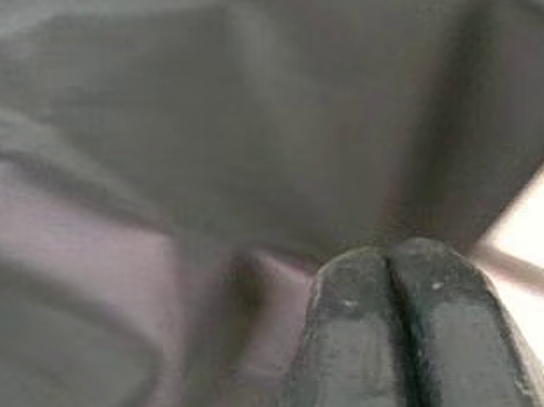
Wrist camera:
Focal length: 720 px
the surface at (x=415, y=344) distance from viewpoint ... 0.071 m
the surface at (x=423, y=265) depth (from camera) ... 0.078 m
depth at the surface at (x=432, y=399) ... 0.064 m
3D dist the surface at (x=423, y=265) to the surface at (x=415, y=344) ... 0.010 m
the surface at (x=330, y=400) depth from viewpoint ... 0.061 m
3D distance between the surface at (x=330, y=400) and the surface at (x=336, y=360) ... 0.005 m
